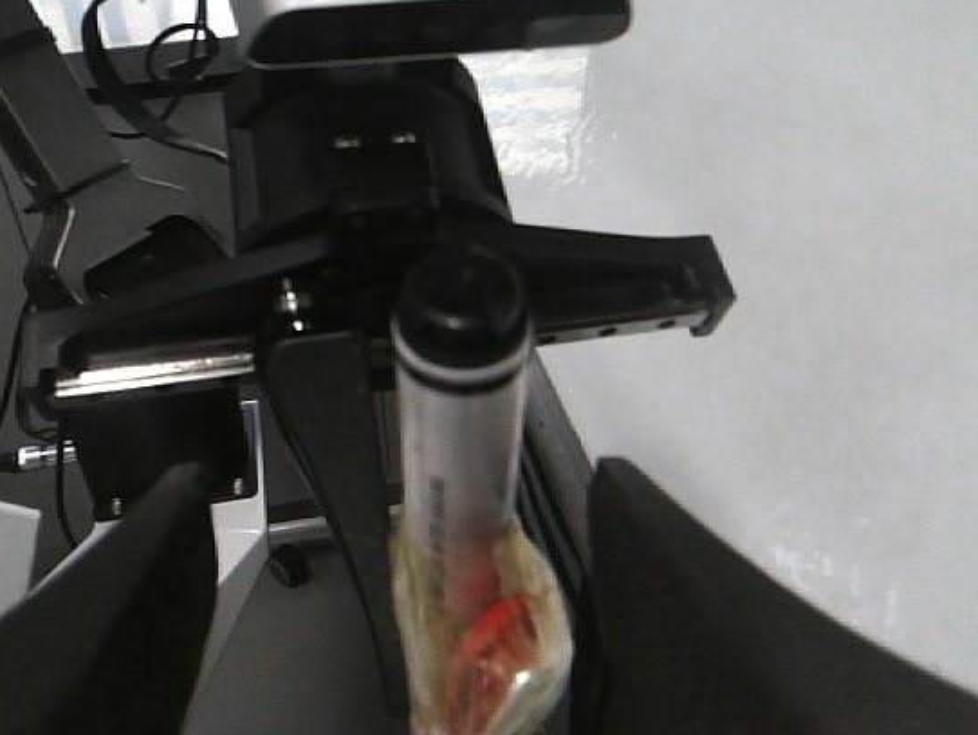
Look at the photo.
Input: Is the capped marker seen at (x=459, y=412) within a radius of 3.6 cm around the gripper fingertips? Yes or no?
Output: yes
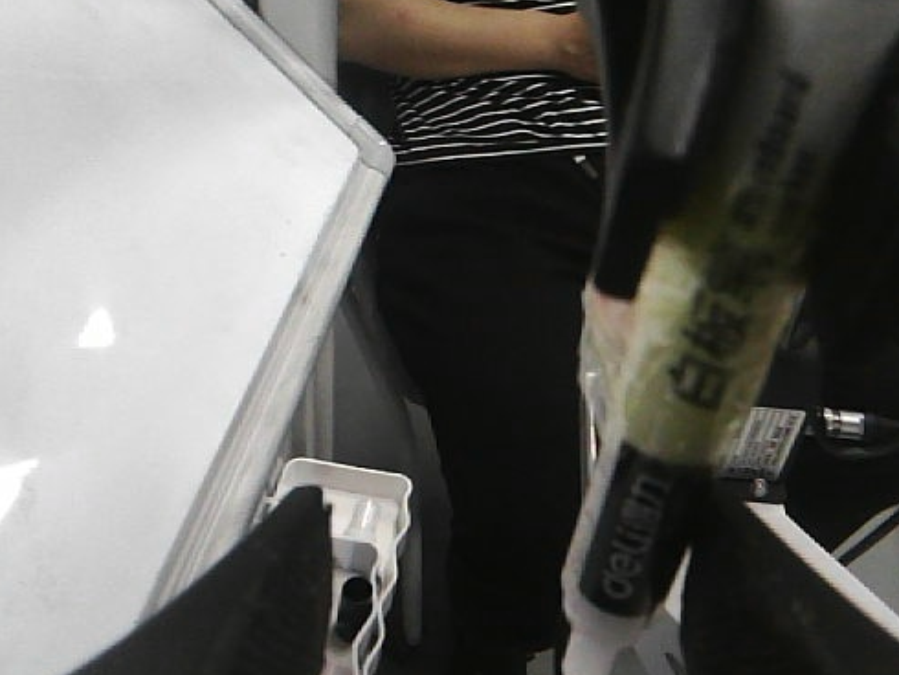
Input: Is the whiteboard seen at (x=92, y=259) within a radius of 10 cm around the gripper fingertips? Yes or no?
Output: no
